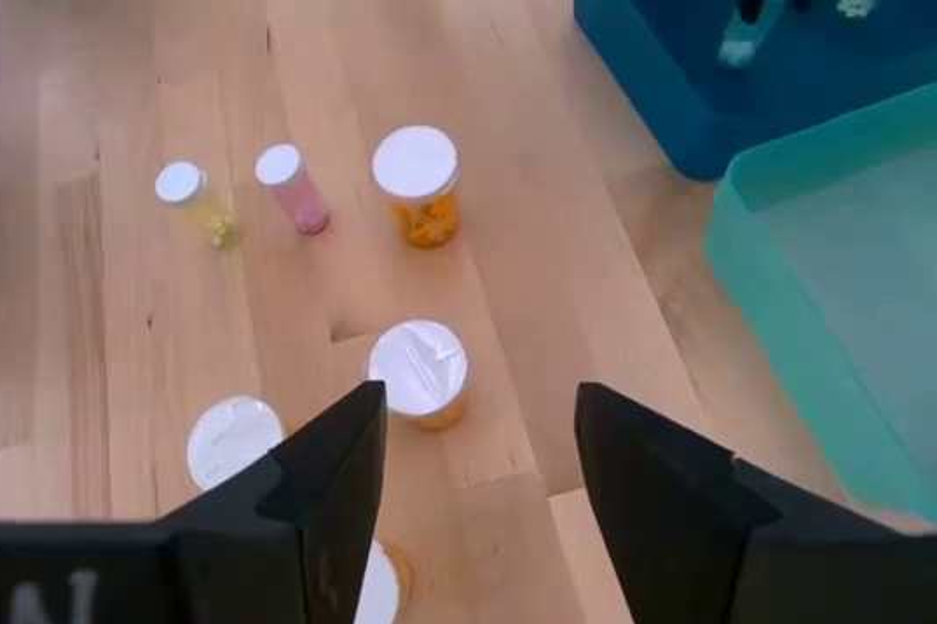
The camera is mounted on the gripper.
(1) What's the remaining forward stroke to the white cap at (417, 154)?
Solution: about 0.217 metres
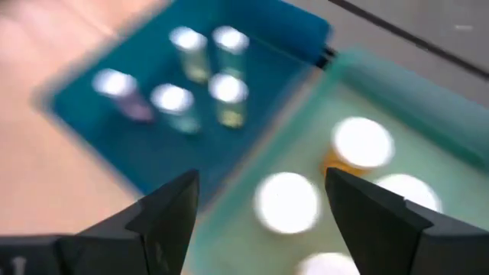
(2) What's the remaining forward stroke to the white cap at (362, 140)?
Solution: about 0.089 metres
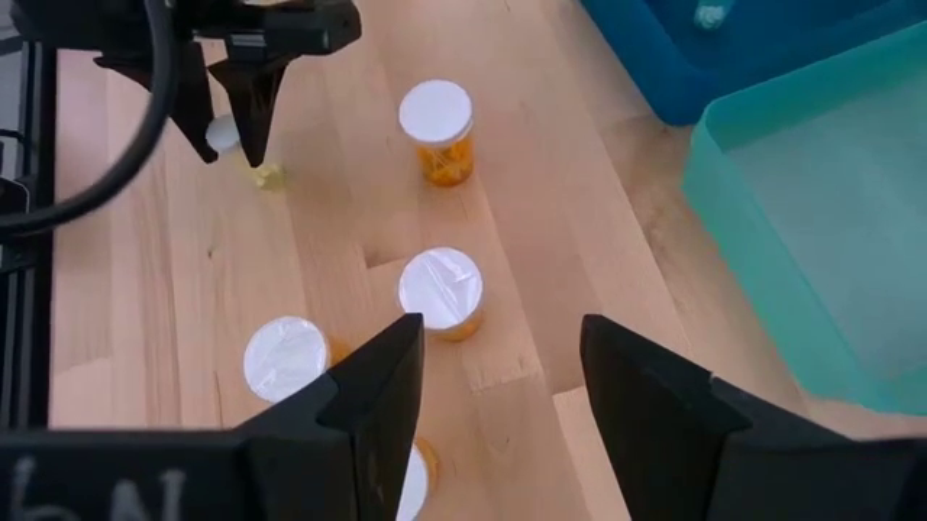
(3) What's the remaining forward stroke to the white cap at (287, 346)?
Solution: about 0.120 metres
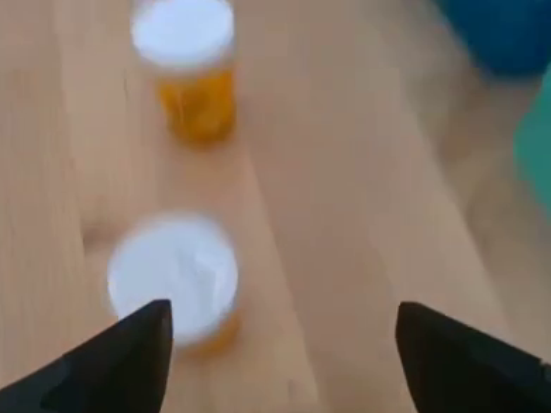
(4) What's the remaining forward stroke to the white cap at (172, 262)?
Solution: about 0.051 metres
